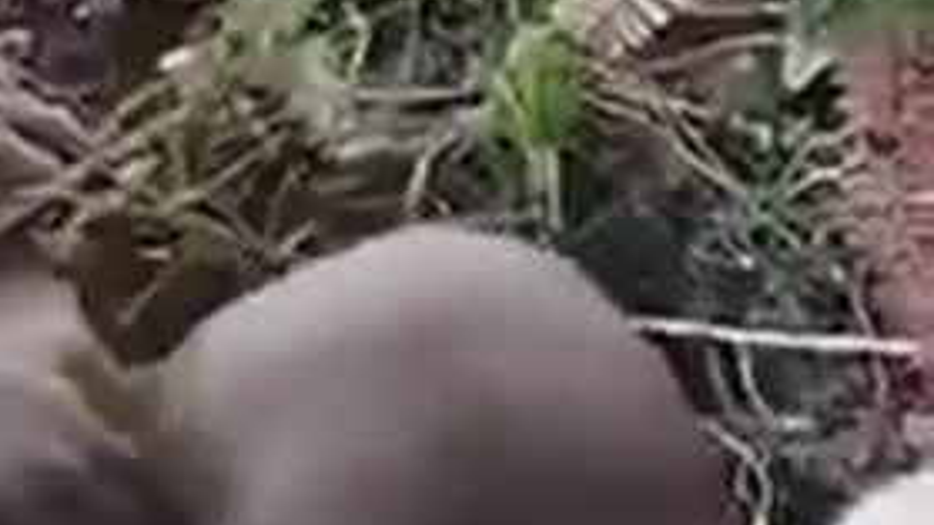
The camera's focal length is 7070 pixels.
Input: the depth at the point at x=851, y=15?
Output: 209 cm.
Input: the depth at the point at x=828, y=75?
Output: 209 cm.
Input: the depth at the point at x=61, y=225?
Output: 209 cm.
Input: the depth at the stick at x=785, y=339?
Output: 207 cm.
